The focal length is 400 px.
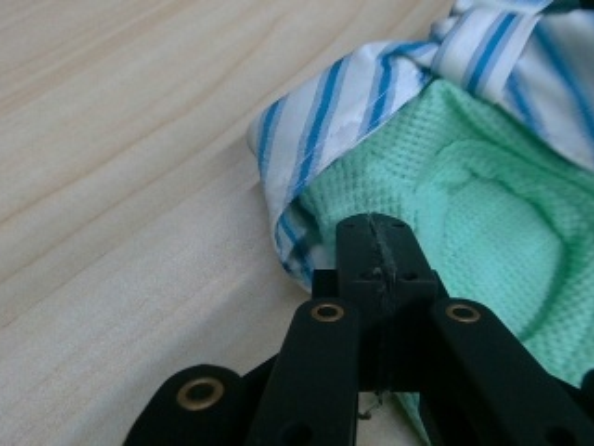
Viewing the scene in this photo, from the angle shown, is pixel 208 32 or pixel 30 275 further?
pixel 208 32

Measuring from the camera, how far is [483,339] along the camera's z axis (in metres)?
0.061

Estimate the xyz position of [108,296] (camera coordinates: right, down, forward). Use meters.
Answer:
(-0.050, 0.020, 0.113)

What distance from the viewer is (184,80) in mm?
141

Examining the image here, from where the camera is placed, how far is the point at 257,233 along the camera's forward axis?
121 mm

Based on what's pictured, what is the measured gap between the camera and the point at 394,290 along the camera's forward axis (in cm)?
7.3

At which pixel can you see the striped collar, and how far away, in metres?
[535, 56], 0.098 metres

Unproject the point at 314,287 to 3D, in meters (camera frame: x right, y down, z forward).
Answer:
(0.004, 0.013, 0.083)

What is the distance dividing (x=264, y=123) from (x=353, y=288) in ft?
0.143

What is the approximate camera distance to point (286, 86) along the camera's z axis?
142mm

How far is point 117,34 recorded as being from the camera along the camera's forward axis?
0.485 feet

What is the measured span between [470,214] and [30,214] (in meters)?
0.132

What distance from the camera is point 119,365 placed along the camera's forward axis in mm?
107

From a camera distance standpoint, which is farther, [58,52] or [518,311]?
[58,52]

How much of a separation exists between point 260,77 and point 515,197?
0.096 meters

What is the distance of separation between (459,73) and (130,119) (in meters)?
0.101

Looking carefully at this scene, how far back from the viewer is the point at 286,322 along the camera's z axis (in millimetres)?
112

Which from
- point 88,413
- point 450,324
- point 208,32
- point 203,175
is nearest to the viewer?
point 450,324
